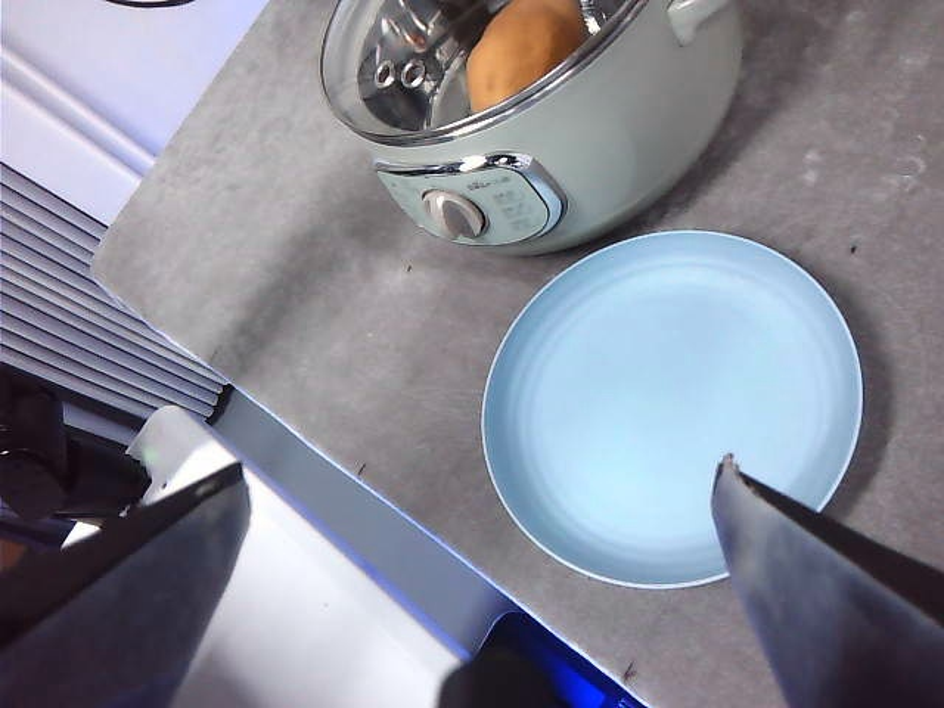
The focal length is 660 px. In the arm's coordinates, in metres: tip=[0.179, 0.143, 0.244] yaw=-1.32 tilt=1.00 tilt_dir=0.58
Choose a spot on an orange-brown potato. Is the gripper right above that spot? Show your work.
Orange-brown potato: pixel (533, 36)
Going straight down, the gripper lands at: (701, 642)
Offset right in the image ~ -0.024 m
Offset up in the image ~ 0.324 m
Image right, in the arm's axes = (cos(yaw), sin(yaw)) = (cos(-1.32), sin(-1.32)) = (0.248, -0.969)
Image up, in the arm's axes = (-sin(yaw), cos(yaw)) = (0.969, 0.248)
Move = offset right * image right + offset up * image up = -0.024 * (0.248, -0.969) + 0.324 * (0.969, 0.248) = (0.308, 0.104) m
Goal = tip + move = (0.179, 0.143) + (0.308, 0.104) = (0.487, 0.247) m
Length of the move = sqrt(0.308**2 + 0.104**2) = 0.325 m
Lined up (within 0.02 m)? 0.325 >= 0.02, so no
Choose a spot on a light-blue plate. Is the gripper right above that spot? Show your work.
Light-blue plate: pixel (680, 350)
Going straight down, the gripper lands at: (701, 642)
Offset right in the image ~ 0.017 m, after correcting for the viewing angle (in raw pixels, the point is left of the landing spot)
Offset up in the image ~ 0.151 m
Image right, in the arm's axes = (cos(yaw), sin(yaw)) = (cos(-1.32), sin(-1.32)) = (0.248, -0.969)
Image up, in the arm's axes = (-sin(yaw), cos(yaw)) = (0.969, 0.248)
Move = offset right * image right + offset up * image up = 0.017 * (0.248, -0.969) + 0.151 * (0.969, 0.248) = (0.151, 0.021) m
Goal = tip + move = (0.179, 0.143) + (0.151, 0.021) = (0.330, 0.164) m
Length of the move = sqrt(0.151**2 + 0.021**2) = 0.152 m
Lined up (within 0.02 m)? 0.152 >= 0.02, so no
